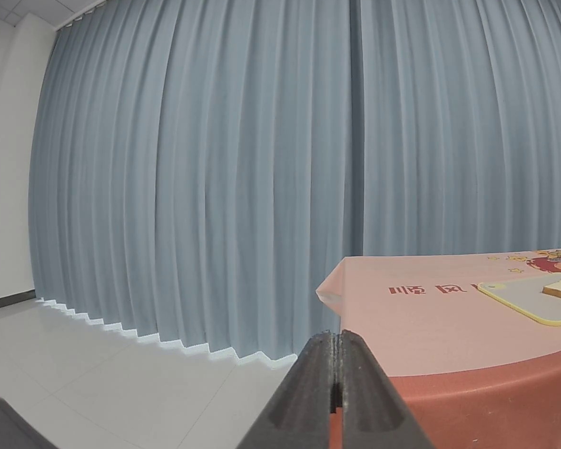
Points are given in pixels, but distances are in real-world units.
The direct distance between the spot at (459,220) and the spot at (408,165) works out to 16 inches.
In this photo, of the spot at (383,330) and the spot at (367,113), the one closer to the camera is the spot at (383,330).
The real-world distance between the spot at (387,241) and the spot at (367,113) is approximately 26 inches.
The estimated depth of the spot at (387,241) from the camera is 46 inches.
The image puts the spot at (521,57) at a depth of 33 inches.
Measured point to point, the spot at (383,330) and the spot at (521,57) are 72 inches apart.
